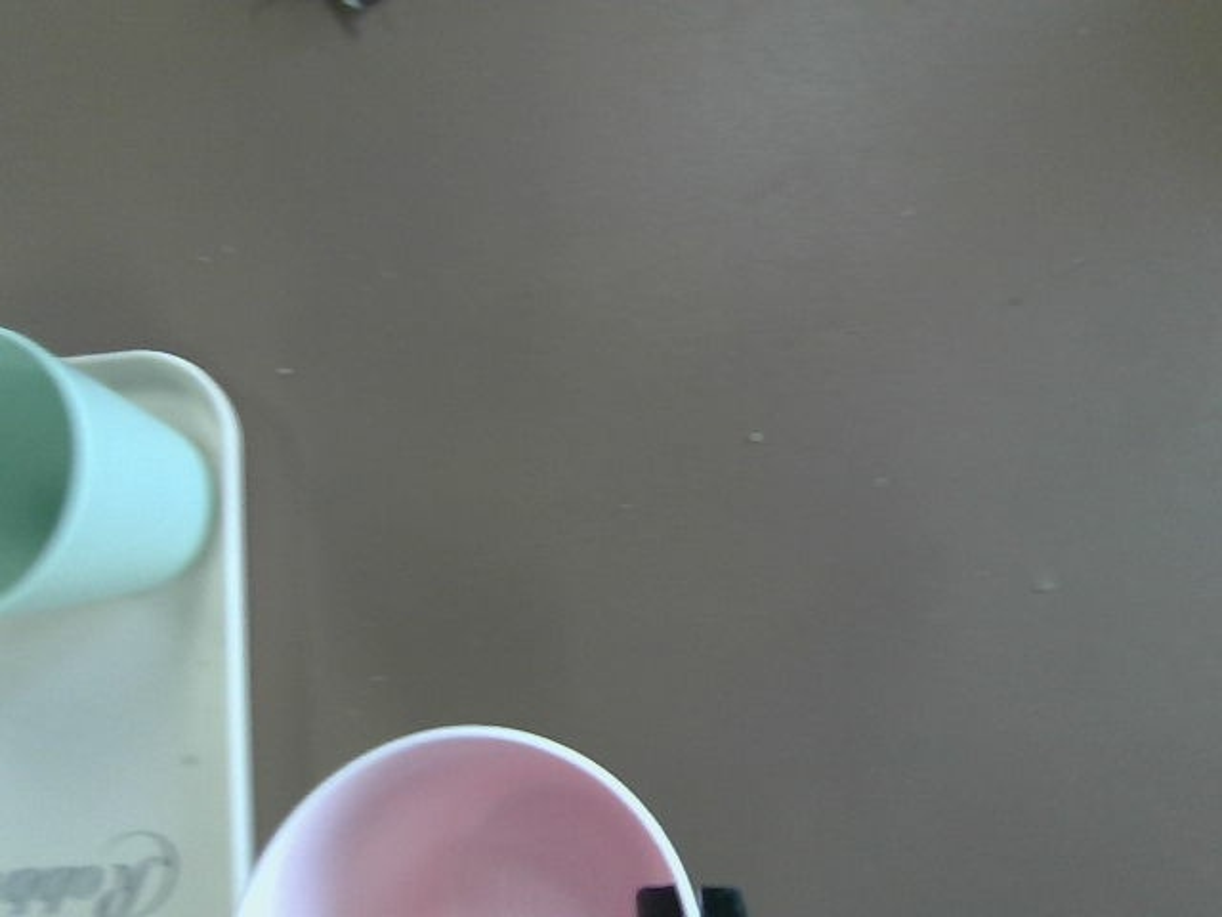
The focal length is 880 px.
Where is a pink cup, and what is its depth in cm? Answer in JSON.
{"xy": [457, 833], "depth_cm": 20.2}
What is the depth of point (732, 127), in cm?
30.1
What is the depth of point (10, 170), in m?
0.319
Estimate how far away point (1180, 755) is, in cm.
25.9
